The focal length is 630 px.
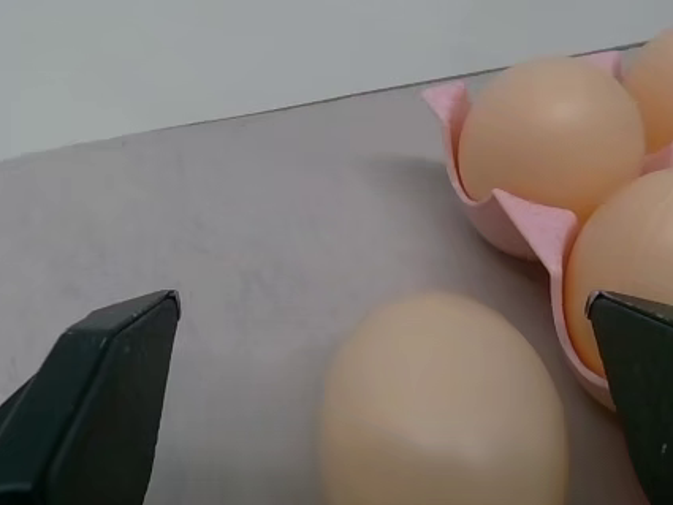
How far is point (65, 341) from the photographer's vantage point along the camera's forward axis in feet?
0.241

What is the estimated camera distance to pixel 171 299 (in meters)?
0.097

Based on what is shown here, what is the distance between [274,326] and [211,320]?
0.54 inches

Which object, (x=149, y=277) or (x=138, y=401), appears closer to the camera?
(x=138, y=401)

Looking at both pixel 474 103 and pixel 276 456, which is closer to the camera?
pixel 276 456

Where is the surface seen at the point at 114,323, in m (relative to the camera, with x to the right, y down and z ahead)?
(-0.028, 0.009, 0.077)

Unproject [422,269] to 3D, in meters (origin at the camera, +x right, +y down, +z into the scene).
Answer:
(0.020, 0.004, 0.148)

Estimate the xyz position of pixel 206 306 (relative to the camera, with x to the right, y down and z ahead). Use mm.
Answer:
(-28, 12, 136)

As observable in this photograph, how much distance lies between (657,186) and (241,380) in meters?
0.084

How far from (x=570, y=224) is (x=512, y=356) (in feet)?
0.115

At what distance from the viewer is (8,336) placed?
0.126 m

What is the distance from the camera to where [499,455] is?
0.087m

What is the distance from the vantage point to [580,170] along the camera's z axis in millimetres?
120

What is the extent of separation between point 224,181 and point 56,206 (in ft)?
0.136

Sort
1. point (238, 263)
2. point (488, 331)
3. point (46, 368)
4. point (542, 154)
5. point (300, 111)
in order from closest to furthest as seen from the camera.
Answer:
1. point (46, 368)
2. point (488, 331)
3. point (542, 154)
4. point (238, 263)
5. point (300, 111)

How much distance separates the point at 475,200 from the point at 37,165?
0.109m

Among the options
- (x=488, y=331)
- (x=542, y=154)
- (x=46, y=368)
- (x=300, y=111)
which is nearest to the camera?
(x=46, y=368)

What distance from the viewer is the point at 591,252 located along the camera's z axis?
0.350 feet

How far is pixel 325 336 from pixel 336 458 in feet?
0.117

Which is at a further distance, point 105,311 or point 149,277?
point 149,277

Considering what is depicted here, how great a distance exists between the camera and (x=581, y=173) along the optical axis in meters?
0.120

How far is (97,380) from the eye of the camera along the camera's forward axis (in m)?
0.068

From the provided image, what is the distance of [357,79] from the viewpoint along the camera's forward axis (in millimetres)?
196
